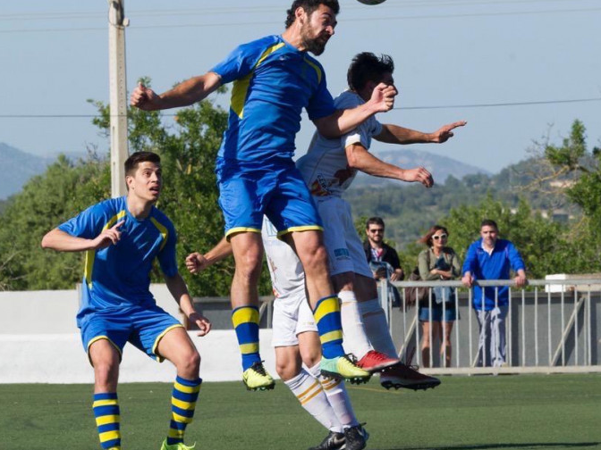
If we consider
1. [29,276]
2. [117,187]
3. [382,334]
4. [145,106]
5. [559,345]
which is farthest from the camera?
[29,276]

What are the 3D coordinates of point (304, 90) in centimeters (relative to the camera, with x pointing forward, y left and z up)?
(814, -2, 78)

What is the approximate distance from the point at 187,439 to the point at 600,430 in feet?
9.72

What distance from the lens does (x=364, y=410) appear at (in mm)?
12221

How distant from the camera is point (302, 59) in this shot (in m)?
8.09

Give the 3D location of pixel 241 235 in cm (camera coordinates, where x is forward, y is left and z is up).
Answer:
(798, 34, -6)

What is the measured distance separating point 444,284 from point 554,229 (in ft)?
185

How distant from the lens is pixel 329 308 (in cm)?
800

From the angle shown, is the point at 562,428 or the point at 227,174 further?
the point at 562,428

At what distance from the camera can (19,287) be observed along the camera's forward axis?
75430 mm

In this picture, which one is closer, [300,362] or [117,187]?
[300,362]

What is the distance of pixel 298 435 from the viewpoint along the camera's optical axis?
9998 millimetres

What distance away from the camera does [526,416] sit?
1134cm

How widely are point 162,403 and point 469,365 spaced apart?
19.7ft

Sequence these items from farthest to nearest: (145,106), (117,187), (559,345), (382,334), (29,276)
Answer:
(29,276) → (117,187) → (559,345) → (382,334) → (145,106)

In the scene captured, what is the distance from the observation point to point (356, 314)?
28.0 ft

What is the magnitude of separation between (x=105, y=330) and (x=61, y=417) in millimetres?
3707

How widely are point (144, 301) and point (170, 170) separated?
3959 cm

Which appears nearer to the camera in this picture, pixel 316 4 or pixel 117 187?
pixel 316 4

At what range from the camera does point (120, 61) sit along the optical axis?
25.2 meters

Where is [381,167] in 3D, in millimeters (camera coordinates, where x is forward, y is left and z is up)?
(8071, -467, 333)

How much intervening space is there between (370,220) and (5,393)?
15.9 feet

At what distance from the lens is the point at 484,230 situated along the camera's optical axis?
17.7 meters
